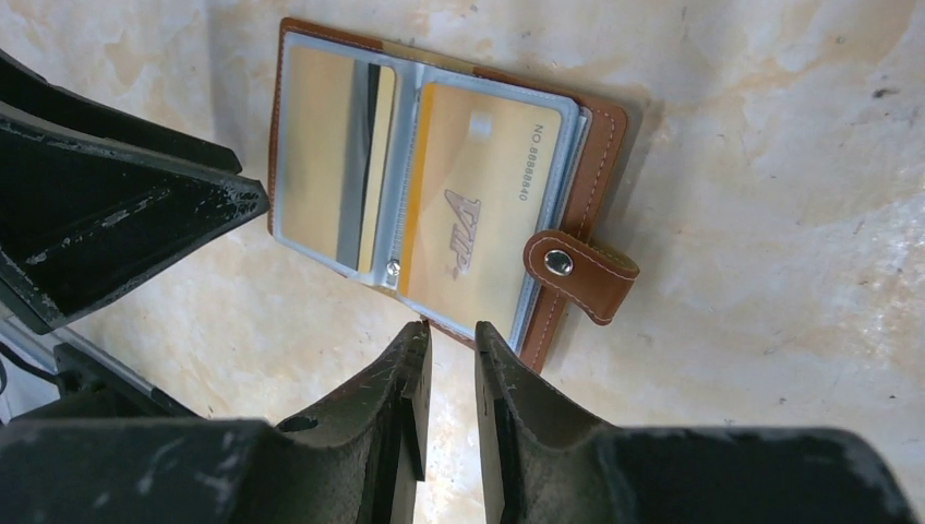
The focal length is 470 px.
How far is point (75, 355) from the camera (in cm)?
42.9
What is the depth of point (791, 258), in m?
0.136
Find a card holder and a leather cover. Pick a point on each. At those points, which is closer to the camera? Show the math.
Card holder: at (444, 158), depth ~ 17.0 cm
Leather cover: at (608, 115), depth ~ 14.3 cm
Depths: 14.3 < 17.0
Answer: leather cover
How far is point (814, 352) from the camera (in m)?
0.140
